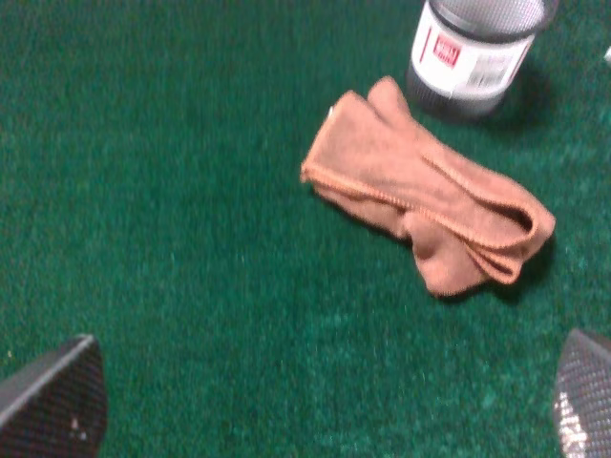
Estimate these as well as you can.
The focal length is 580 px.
How far away from the viewer does the cup at pixel (477, 52) sit? Use mm. Number only.
Answer: 382
How far away from the viewer does the cloth at pixel (430, 204) sit? Use mm. Number only.
Answer: 367
How do I reposition the tool tip sideways and up or down so it's aimed at the cup at pixel (477, 52)? Use mm. Number only. Positive means right and up.
Answer: 108, 34
